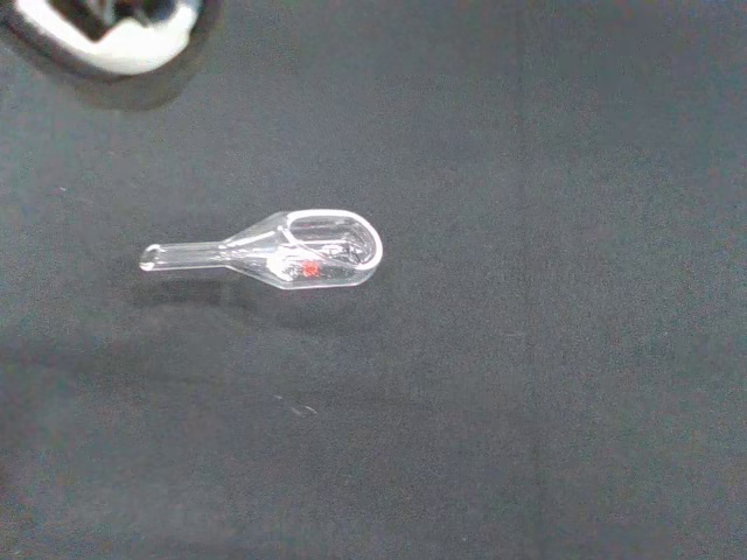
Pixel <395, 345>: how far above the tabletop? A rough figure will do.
It's 0 millimeters up.
